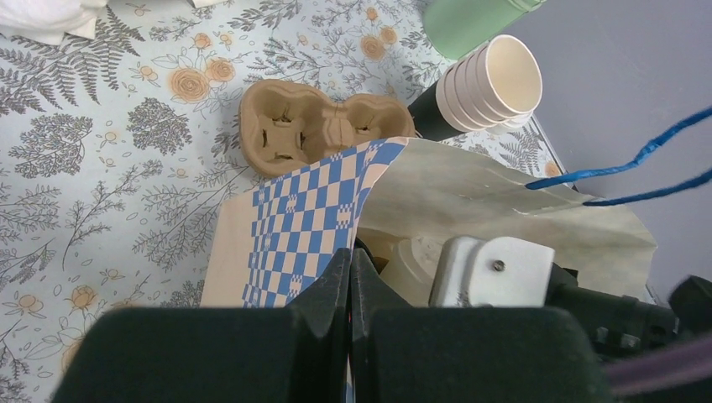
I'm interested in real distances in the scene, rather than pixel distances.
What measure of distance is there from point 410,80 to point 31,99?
0.45 metres

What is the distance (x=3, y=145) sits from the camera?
32.0 cm

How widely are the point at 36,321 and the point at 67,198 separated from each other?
0.11 meters

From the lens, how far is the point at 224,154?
40.7 centimetres

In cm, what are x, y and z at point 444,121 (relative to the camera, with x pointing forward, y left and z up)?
(44.9, -10.8, 10.5)

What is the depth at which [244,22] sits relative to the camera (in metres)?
0.44

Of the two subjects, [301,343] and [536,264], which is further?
[536,264]

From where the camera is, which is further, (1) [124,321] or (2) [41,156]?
(2) [41,156]

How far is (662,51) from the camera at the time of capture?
55.2cm

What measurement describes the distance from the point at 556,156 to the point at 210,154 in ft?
2.13

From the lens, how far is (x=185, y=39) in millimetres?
406

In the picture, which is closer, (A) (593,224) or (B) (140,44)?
(A) (593,224)

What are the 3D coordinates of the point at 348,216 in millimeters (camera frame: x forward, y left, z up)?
(153, 4, -5)

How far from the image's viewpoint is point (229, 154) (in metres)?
0.41

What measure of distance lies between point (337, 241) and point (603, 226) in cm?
21.8

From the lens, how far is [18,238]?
0.32 meters

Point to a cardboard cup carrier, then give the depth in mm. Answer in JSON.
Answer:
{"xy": [323, 134], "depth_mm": 408}

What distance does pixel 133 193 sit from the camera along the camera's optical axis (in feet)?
1.18
